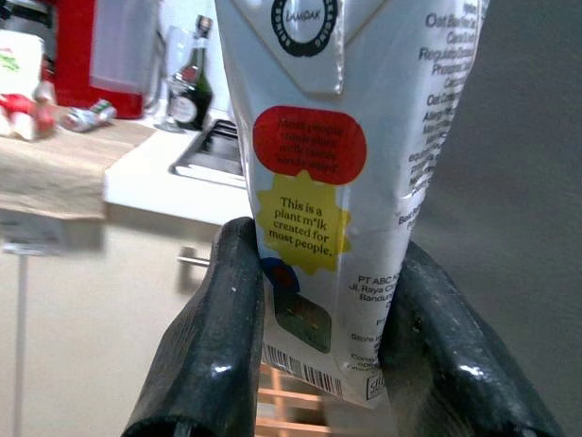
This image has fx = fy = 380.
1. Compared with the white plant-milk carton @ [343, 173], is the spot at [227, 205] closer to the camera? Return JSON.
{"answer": false}
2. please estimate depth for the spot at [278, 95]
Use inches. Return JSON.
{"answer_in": 2.4}
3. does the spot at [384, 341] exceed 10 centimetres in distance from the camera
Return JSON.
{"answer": false}
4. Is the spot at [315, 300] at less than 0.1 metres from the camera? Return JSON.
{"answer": true}
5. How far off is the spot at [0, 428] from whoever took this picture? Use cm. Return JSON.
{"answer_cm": 55.6}
